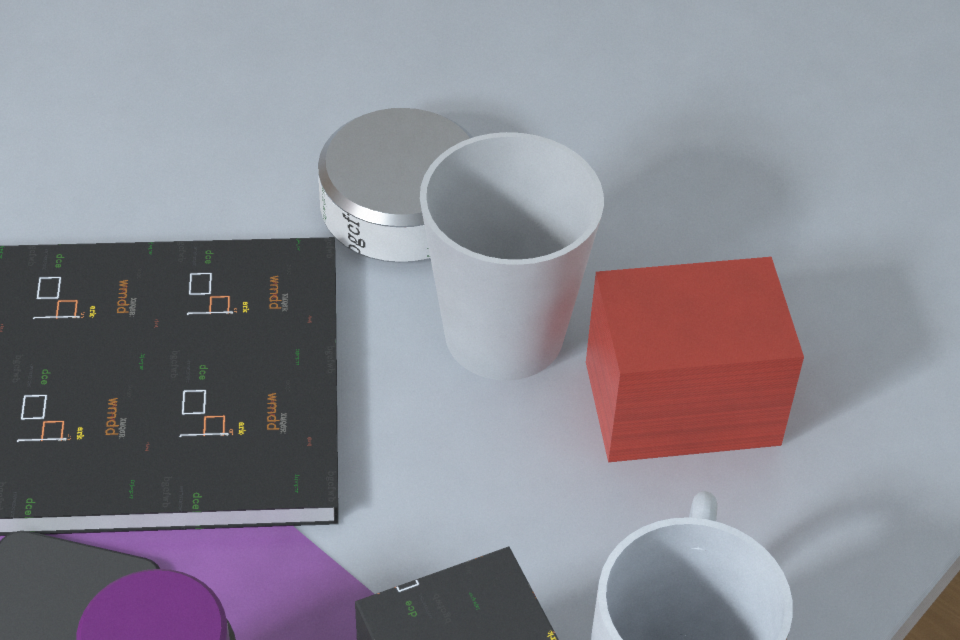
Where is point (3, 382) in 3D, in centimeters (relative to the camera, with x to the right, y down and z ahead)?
(-22.2, 2.9, 84.7)

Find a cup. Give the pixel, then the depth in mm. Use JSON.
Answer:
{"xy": [515, 221], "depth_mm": 879}

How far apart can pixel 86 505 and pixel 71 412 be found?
0.175 ft

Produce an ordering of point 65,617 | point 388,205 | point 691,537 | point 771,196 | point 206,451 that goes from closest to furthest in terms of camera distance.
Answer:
point 691,537
point 65,617
point 206,451
point 388,205
point 771,196

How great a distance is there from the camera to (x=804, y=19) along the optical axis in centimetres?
105.5

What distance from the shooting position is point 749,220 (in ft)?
3.114

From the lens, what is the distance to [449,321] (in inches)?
33.78

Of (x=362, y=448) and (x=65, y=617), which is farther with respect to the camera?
(x=362, y=448)

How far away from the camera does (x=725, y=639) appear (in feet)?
2.460

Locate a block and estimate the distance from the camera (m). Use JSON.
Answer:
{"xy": [691, 358], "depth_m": 0.802}

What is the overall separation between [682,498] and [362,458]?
14.9cm

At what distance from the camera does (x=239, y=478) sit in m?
0.816

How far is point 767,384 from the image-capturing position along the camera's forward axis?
816mm

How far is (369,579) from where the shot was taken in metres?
0.801

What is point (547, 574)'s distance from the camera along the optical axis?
0.805 m

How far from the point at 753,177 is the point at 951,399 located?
0.555ft

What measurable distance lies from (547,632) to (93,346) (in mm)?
289

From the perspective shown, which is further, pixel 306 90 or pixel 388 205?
pixel 306 90

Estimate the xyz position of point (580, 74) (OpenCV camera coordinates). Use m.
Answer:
(0.056, -0.138, 1.019)
